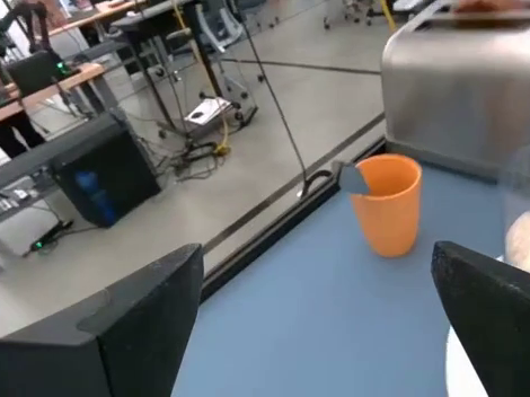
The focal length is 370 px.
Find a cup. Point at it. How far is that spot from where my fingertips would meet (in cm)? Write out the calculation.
Where the fingertips would meet: pixel (315, 261), depth ≈ 11.0 cm
Cup: pixel (390, 203), depth ≈ 37.4 cm
Forward = object depth - fingertip depth = 37.4 - 11.0 = 26.4 cm
Right of the fingertips ≈ 10.2 cm
Down from the fingertips ≈ -1.3 cm
Total distance = √(forward² + right² + down²) = √(26.4² + 10.2² + (-1.3)²) = 28.3 cm
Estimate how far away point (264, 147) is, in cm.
267.7
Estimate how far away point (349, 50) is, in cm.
379.8
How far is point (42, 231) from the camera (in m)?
2.530
